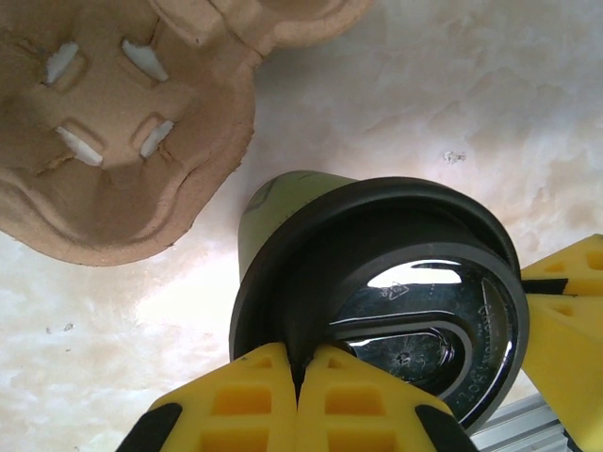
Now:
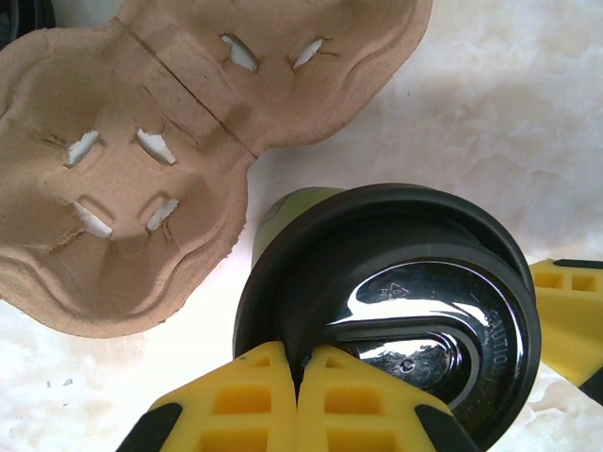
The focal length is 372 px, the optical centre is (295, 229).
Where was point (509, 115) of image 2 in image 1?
[516, 23]
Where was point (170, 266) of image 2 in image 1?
[174, 184]
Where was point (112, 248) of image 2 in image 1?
[105, 177]
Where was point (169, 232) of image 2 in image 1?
[167, 152]
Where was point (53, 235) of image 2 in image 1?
[39, 158]
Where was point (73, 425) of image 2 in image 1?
[78, 370]
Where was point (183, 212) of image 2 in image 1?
[181, 132]
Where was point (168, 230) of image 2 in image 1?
[166, 151]
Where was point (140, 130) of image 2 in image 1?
[126, 41]
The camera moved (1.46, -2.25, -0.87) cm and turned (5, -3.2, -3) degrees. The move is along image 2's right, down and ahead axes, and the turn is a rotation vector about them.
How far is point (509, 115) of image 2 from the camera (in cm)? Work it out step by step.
In image 1: (516, 23)
Lens distortion: small
Corrected for the turn = (516, 23) rotated by (-5, 3.2, 3) degrees = (545, 69)
Parallax in y = 69 − 115 = -46 px
Pixels from centre = 69 − 229 = -160 px
Depth = (focal length × move down − pixels from centre × move ahead) ÷ parallax = (372 × (-2.25) − (-160) × (-0.87)) ÷ (-46) = (-837 − 139.2) ÷ (-46) = -976.2 ÷ (-46) = 21.2 cm
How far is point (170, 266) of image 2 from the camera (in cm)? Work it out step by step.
In image 1: (174, 184)
Lens distortion: small
Corrected for the turn = (174, 184) rotated by (-5, 3.2, 3) degrees = (199, 212)
Parallax in y = 212 − 266 = -54 px
Pixels from centre = 212 − 229 = -17 px
Depth = (focal length × move down − pixels from centre × move ahead) ÷ parallax = (372 × (-2.25) − (-17) × (-0.87)) ÷ (-54) = (-837 − 14.79) ÷ (-54) = -851.79 ÷ (-54) = 15.8 cm
